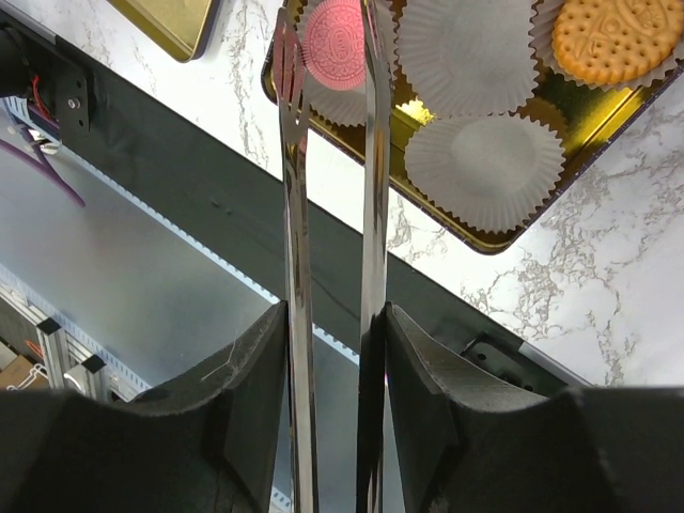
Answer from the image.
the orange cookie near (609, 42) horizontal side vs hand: right
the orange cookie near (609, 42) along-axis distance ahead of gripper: 4 in
